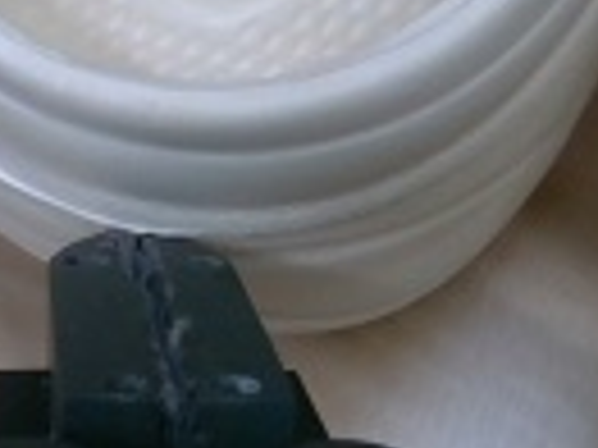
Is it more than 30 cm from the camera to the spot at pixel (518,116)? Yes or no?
No
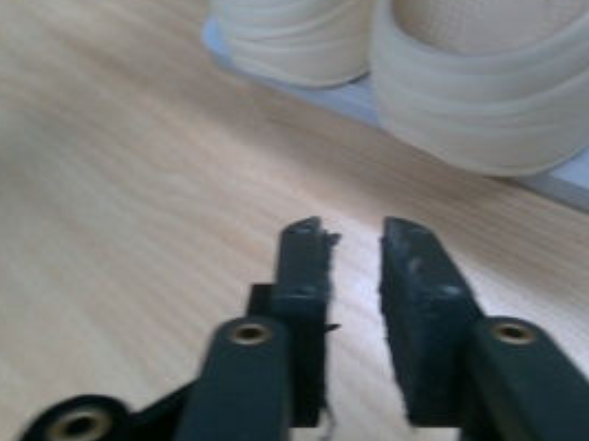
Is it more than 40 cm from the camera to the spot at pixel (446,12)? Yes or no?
No
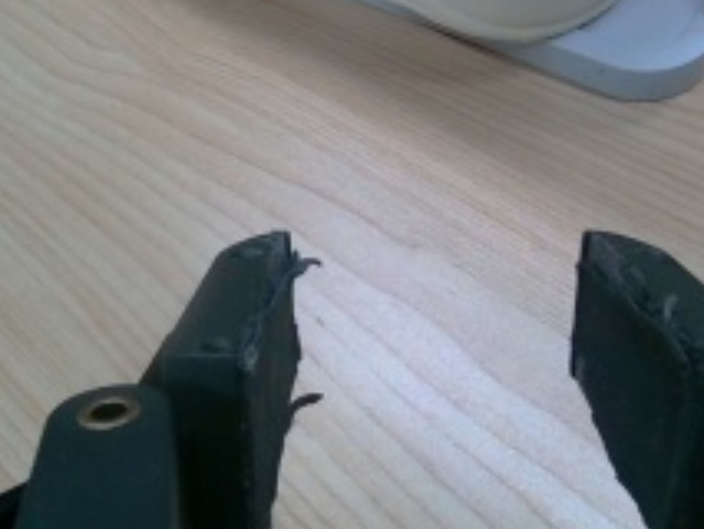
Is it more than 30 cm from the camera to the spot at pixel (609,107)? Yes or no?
No
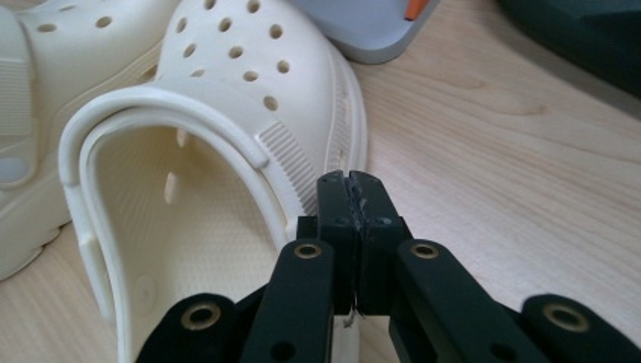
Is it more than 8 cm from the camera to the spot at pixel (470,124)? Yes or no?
Yes
